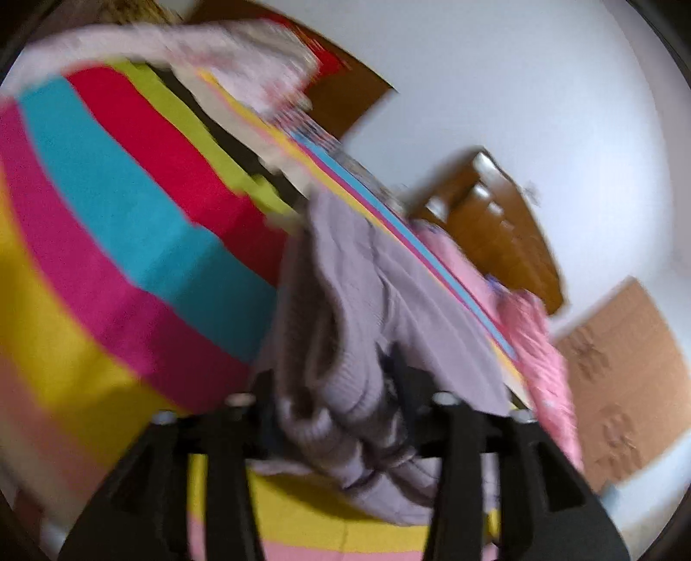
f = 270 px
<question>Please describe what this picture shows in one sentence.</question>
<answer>A black gripper is positioned at a greyish-purple piece of fabric lying on a bed with a brightly coloured striped cover, with a brown headboard and a pale wall in the background.</answer>
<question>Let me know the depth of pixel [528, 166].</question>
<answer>134.9 cm</answer>
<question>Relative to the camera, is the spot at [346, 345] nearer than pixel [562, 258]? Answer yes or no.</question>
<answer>yes</answer>
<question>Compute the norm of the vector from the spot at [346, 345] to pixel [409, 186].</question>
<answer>166.4 cm</answer>
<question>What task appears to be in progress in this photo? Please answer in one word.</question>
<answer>Folding</answer>
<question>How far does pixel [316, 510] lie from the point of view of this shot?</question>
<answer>10.5 cm</answer>
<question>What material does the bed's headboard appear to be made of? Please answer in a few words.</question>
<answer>Brown polished wood</answer>
